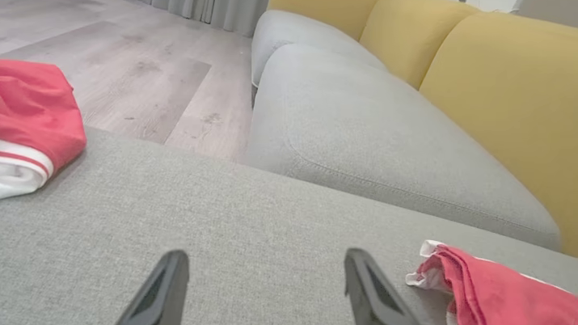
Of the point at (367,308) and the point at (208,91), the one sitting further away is the point at (208,91).
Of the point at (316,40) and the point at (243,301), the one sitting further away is the point at (316,40).
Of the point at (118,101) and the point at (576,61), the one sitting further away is the point at (118,101).
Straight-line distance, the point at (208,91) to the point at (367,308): 187.6 cm.
